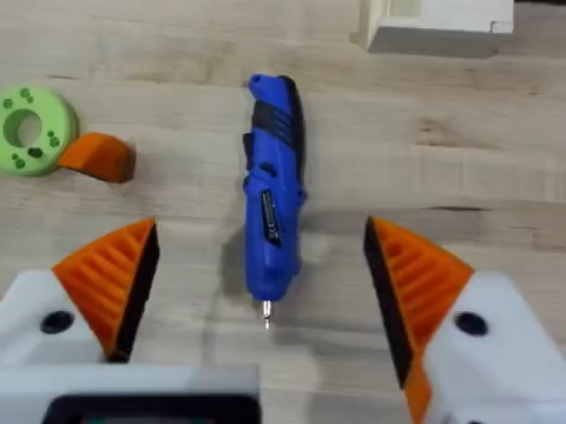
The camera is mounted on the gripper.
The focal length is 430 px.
Query: Has the screwdriver at (271,193) got more than 9 inches of space between it and the camera?
[A] Yes [B] No
Result: A
Query: In this picture, how far from the camera is pixel (300,190)?
[A] 30 inches [B] 15 inches
Result: B
Query: Pixel (548,126) — depth?
[A] 8 inches [B] 4 inches [C] 17 inches [D] 2 inches
Result: C
